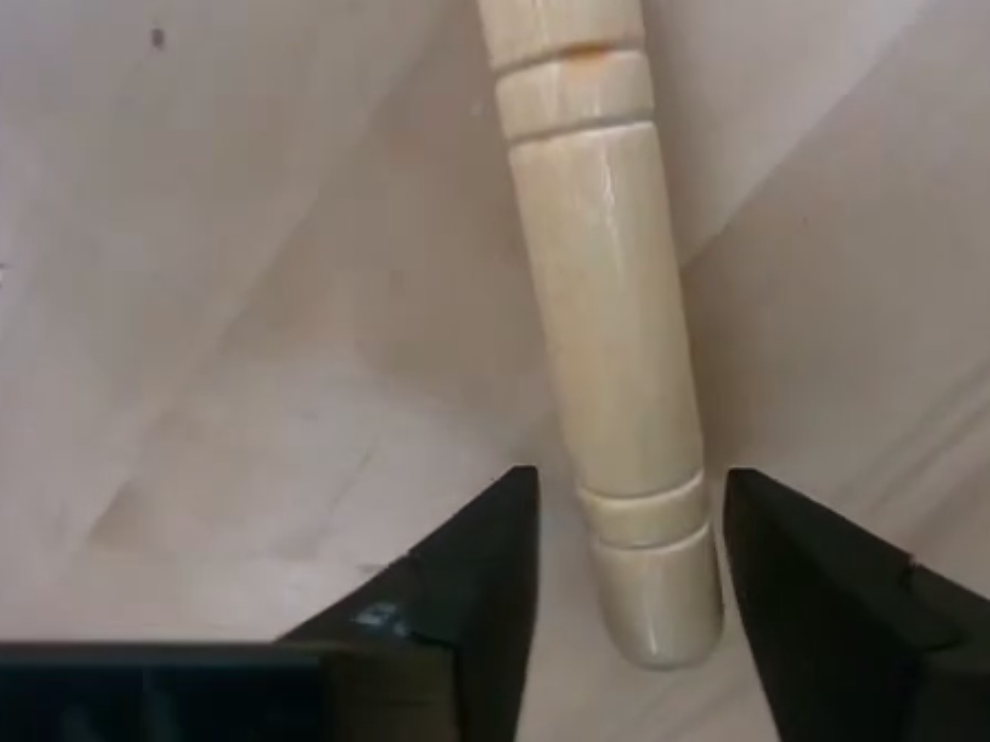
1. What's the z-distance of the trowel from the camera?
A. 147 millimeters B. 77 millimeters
B
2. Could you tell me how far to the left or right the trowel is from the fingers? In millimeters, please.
Left: 6 millimeters.
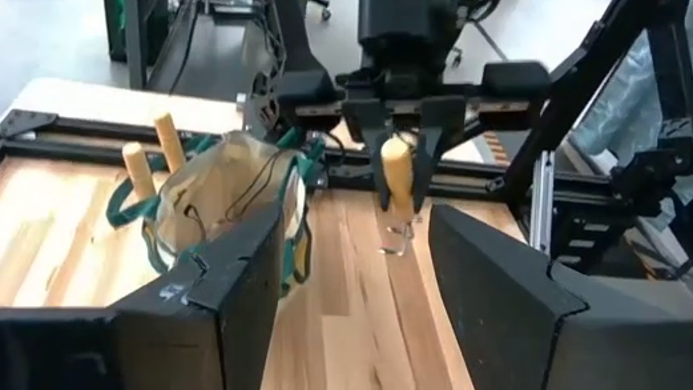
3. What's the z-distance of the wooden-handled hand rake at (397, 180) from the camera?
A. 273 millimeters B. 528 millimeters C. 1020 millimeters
A
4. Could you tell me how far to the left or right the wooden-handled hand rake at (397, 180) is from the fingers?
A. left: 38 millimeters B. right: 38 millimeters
B
